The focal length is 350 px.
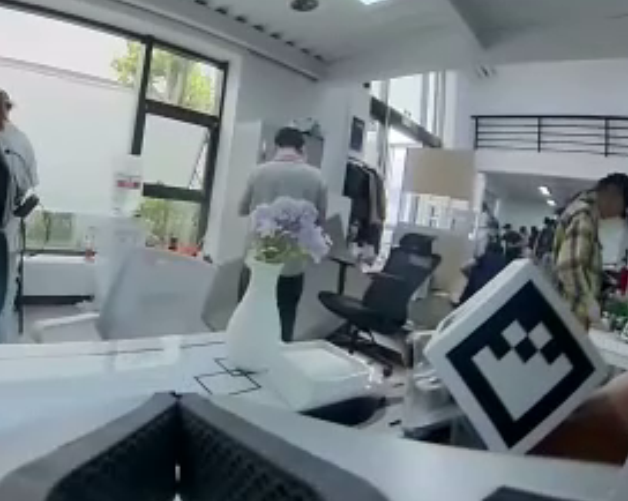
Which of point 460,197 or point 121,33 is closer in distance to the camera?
point 121,33

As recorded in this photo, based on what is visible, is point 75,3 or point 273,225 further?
point 75,3

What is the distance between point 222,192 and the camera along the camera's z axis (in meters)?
3.45

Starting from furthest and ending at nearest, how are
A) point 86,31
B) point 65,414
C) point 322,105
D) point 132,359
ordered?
1. point 322,105
2. point 86,31
3. point 132,359
4. point 65,414

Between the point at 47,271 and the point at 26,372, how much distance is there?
2.46 metres

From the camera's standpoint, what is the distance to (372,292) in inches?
116.47

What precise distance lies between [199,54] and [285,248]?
3447mm

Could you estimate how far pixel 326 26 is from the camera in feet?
10.46

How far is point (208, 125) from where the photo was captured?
344.1cm

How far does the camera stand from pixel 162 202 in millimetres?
3255

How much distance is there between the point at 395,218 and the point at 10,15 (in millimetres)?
5432

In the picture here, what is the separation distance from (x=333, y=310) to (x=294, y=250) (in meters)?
2.16

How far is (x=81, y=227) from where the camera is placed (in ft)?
8.71

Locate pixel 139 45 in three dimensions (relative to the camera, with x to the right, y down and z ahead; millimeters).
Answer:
(-1512, -1980, 2684)

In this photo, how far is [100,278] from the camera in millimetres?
2450

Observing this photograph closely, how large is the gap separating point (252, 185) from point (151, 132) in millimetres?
1741

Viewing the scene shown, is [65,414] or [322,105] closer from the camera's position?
[65,414]

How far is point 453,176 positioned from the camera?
15.906 ft

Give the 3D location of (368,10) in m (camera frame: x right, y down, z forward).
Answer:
(0.616, -2.069, 2.847)

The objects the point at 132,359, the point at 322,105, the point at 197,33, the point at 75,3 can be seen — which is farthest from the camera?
the point at 322,105

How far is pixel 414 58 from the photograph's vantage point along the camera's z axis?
3.42m

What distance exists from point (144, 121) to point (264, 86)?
4.599 ft

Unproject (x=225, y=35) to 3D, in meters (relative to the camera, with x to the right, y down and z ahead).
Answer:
(-0.723, -2.074, 2.958)
